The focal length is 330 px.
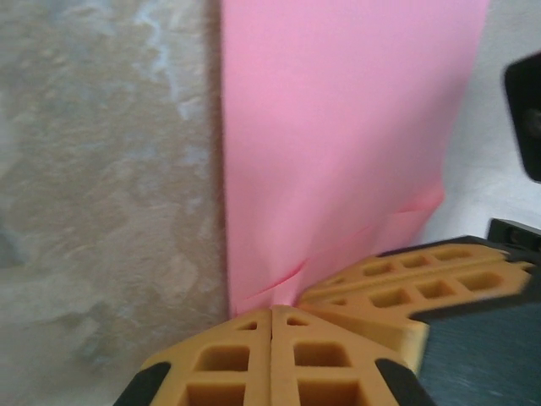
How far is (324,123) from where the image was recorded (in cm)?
8.3

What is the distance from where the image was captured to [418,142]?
11.3cm

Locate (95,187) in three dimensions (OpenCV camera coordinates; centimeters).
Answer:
(-3.0, -0.2, 5.7)

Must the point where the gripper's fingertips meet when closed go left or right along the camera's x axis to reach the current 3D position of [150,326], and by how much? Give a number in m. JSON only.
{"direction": "left", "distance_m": 0.028}

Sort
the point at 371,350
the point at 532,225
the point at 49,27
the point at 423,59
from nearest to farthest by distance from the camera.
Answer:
the point at 49,27 → the point at 371,350 → the point at 423,59 → the point at 532,225

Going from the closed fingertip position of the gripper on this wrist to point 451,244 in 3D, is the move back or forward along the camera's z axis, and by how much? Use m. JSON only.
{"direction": "forward", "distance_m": 0.021}

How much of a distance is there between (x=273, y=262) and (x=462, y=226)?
0.129 meters

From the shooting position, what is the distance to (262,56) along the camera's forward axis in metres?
0.065

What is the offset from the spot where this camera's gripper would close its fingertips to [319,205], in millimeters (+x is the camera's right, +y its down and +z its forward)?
(14, -33, 1)

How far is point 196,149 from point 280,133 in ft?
0.068

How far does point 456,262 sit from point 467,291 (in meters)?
0.018

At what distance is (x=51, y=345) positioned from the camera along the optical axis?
0.063 metres

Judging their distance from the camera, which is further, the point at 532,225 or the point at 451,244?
the point at 532,225

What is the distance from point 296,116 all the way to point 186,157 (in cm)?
2.8

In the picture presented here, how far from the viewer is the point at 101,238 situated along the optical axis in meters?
0.061

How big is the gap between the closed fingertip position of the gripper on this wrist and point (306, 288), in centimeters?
1.9

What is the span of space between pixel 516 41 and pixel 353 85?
9.1 centimetres

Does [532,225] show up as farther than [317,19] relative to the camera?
Yes

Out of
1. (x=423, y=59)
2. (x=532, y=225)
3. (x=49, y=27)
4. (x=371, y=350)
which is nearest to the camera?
(x=49, y=27)

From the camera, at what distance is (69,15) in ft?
0.150

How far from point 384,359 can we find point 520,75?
100 millimetres

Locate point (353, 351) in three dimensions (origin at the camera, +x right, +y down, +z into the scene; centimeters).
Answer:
(1.7, 3.0, 6.6)

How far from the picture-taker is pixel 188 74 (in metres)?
0.058

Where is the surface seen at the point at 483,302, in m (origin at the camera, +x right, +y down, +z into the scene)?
(0.052, 0.024, 0.078)

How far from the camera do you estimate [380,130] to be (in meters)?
0.096

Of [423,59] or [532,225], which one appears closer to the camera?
[423,59]

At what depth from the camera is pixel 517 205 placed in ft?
0.717
